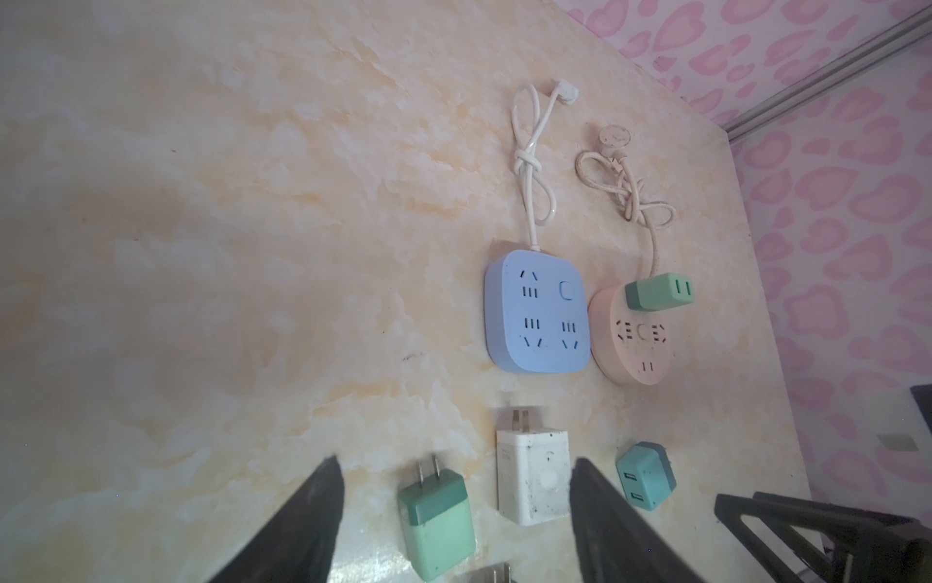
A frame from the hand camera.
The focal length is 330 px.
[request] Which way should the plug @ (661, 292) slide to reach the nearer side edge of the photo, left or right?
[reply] right
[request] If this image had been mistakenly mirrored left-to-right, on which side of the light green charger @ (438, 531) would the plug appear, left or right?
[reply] left
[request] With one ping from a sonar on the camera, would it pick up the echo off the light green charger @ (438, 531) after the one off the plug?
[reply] no
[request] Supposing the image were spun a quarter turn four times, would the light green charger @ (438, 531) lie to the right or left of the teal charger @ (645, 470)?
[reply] left
